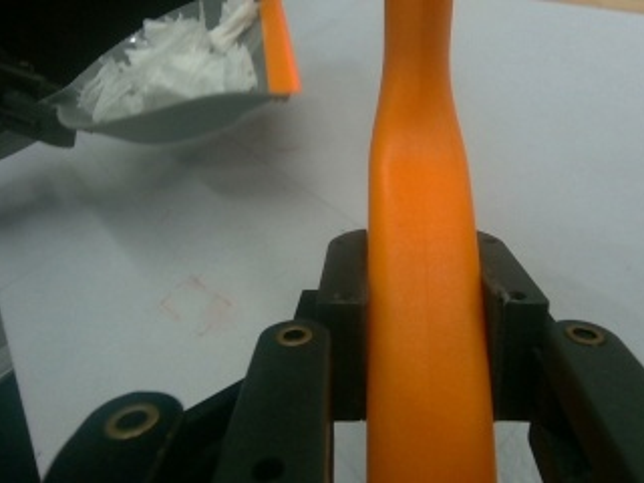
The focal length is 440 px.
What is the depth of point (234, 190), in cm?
31.9
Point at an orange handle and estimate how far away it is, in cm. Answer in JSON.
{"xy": [429, 409], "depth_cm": 7.4}
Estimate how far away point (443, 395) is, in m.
0.075
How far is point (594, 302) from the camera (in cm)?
20.2
